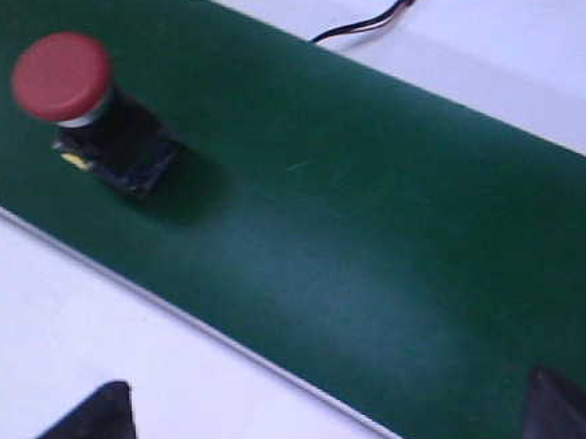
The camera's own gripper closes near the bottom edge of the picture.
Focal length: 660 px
1. what sideways move puts the gripper in line with the green conveyor belt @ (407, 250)?
(1) 3 centimetres to the right
(2) 3 centimetres to the left
1
2. As seen by the hand camera, should the hand move up or down to line up on the red button?
(1) down
(2) up
2
3. Which way must you shift to be aligned with the red button: left or right?
(1) right
(2) left
2
4. How much reach is still needed along the approach axis to get level with the green conveyor belt?
(1) 32 centimetres
(2) 17 centimetres
(3) 5 centimetres
(4) 9 centimetres
2
5. From the fingertips, how far forward (along the gripper axis) is the red button?
(1) 15 centimetres
(2) 4 centimetres
(3) 8 centimetres
1
